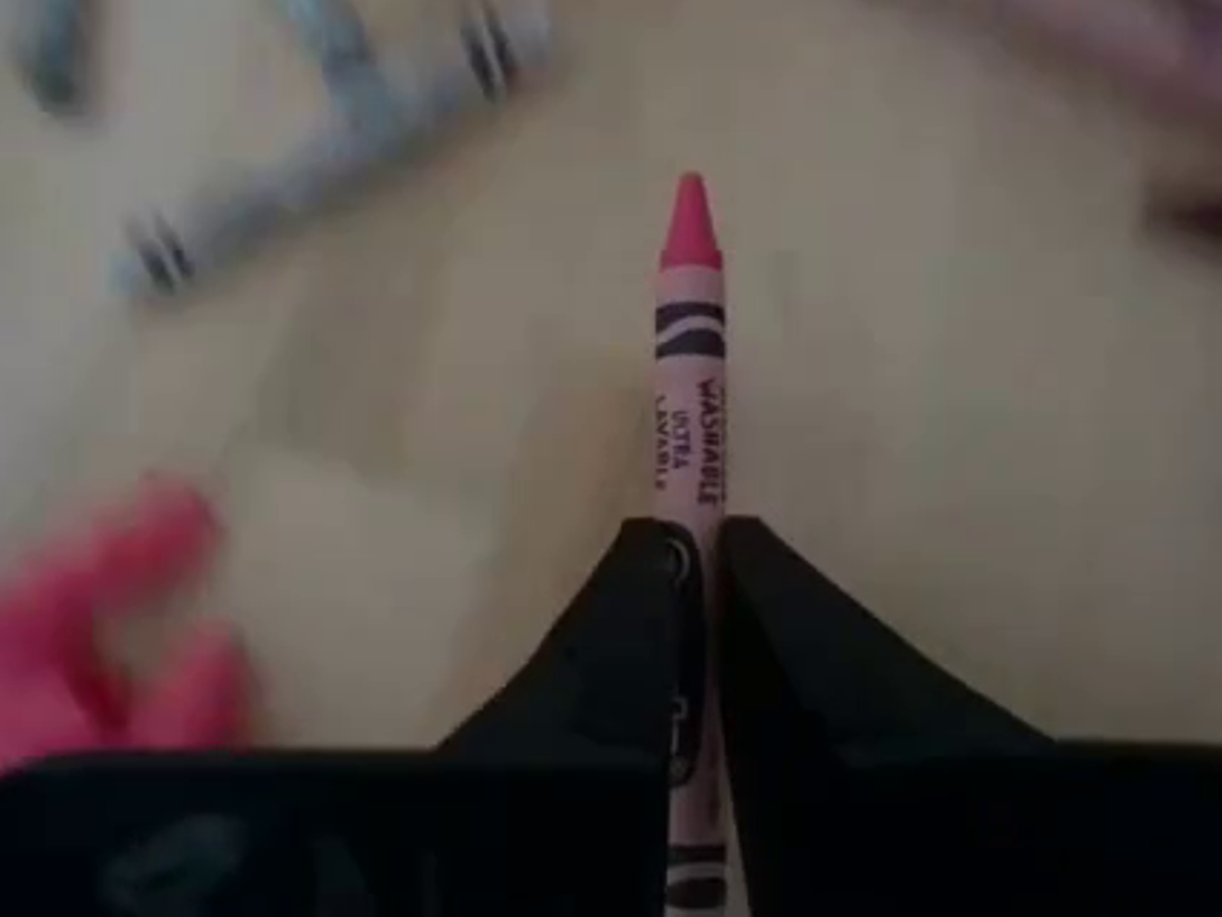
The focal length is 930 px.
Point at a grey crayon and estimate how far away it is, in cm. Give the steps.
Position in the image: (461, 81)
Edge pixels: (124, 290), (548, 14)
Span in pixels = sqrt((548 - 124)^2 + (290 - 14)^2) = 506 px
Actual span ≈ 8.0 cm
Distance = focal length * actual span / span in pixels = 930 * 8.0 / 506 = 14.7 cm
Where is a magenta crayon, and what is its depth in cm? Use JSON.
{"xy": [691, 283], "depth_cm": 10.6}
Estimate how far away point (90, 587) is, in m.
0.129
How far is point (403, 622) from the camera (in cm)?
12.6
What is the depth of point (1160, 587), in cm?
10.9
